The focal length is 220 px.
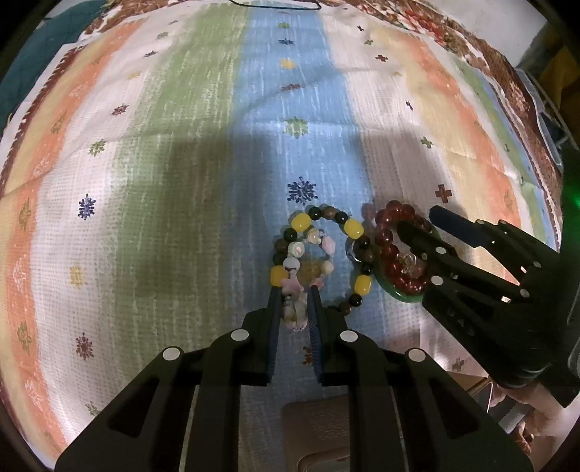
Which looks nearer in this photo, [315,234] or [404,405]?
[404,405]

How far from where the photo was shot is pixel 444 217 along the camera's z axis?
153 mm

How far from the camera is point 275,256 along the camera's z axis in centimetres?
14.8

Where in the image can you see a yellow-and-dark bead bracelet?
(353, 227)

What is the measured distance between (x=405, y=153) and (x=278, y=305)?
18.3cm

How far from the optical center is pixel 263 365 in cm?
6.6

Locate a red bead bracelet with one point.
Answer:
(389, 254)

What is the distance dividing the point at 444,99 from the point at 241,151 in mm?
327

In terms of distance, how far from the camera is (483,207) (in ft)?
0.645

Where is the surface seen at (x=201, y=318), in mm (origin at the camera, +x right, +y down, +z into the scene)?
(-60, 51, 128)

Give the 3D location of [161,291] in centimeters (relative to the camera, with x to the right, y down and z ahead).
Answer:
(-8.8, 3.5, 12.7)

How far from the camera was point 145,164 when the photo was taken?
0.476 ft

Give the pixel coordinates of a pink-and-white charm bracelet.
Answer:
[294,261]

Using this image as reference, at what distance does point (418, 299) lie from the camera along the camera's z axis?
15.5 cm

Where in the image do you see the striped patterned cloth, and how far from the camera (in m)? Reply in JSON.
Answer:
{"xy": [181, 163], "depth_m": 0.152}

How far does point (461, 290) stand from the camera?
0.084 meters

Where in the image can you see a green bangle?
(402,296)

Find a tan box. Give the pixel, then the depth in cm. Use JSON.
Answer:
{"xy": [315, 428], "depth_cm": 12.0}

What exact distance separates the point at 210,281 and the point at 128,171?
0.116 metres

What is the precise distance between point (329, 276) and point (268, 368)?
0.310 ft

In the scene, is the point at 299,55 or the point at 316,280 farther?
the point at 299,55

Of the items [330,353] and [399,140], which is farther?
[399,140]

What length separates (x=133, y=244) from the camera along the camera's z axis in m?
0.130
